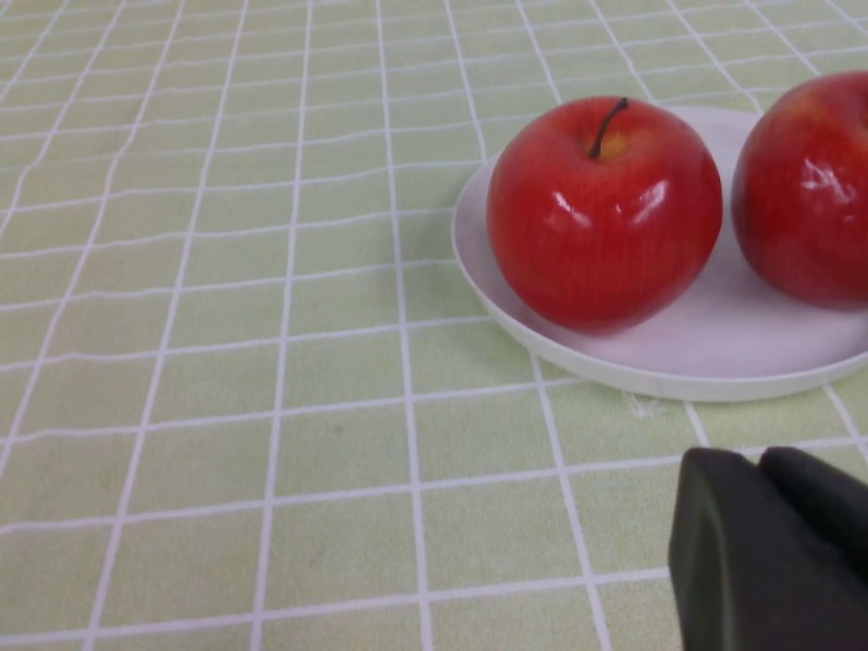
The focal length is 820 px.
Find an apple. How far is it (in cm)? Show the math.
Pixel: (604, 212)
Edges: (518, 296), (688, 126)
Apparent size = √((688 - 518)² + (296 - 126)²) = 240 px
Real size ≈ 8.1 cm
Depth = focal length × real size / apparent size = 820 × 8.1 / 240 = 27.7 cm
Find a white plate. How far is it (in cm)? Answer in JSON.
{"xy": [704, 361], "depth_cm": 29.7}
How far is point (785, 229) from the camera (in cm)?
28.0
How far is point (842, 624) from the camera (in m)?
0.07
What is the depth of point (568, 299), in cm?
28.1
